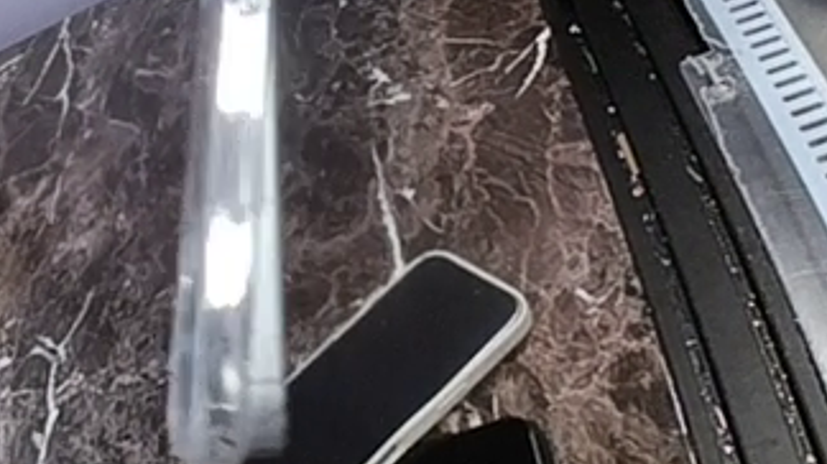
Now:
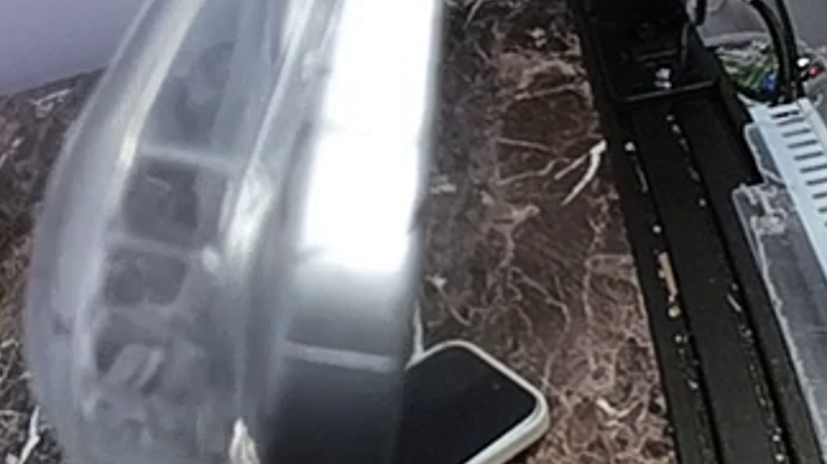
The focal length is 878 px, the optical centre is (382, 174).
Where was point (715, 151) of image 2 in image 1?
[659, 23]
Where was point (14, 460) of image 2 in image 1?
[39, 436]
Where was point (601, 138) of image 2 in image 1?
[545, 25]
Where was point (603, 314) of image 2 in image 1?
[570, 204]
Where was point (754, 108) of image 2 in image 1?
out of view
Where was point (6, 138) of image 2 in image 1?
out of view
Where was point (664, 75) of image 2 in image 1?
out of view
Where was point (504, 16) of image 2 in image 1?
out of view
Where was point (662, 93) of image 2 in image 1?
out of view
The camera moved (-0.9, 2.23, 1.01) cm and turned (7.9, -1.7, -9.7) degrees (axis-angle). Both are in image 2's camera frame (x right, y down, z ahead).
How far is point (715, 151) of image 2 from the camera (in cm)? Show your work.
Match in image 1: (659, 23)
Lens distortion: too large to triangulate
Estimated depth ≈ 47.1 cm
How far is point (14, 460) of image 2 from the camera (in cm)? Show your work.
Match in image 1: (39, 436)
Lens distortion: too large to triangulate
Estimated depth ≈ 43.2 cm
